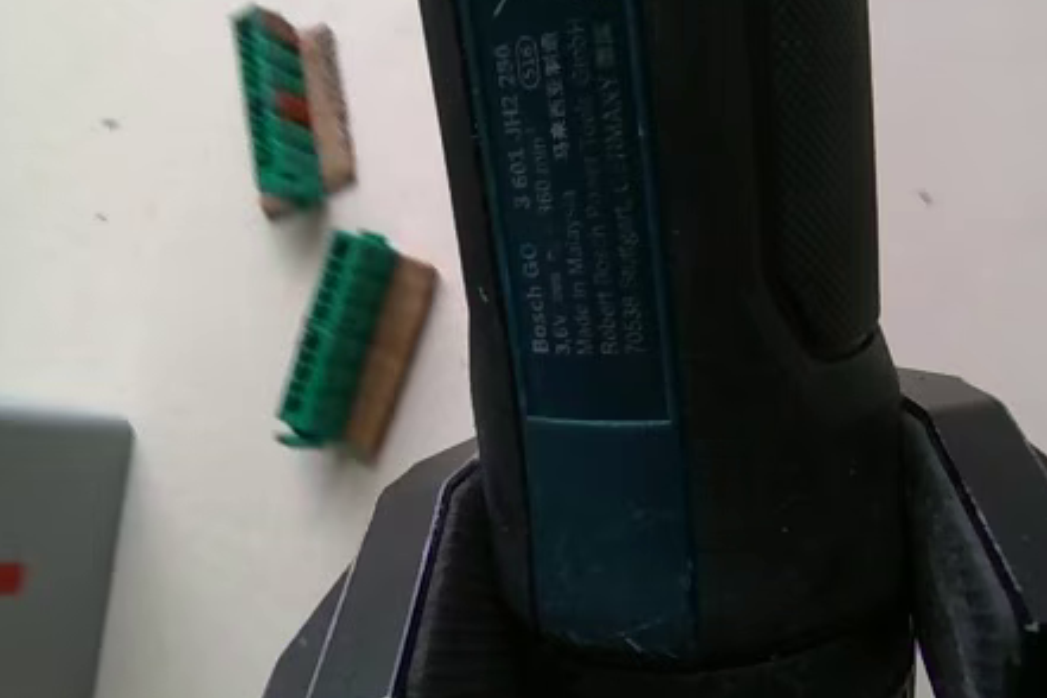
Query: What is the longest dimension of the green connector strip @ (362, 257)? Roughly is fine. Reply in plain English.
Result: The physical length of the green connector strip @ (362, 257) comes to roughly 4 centimeters.
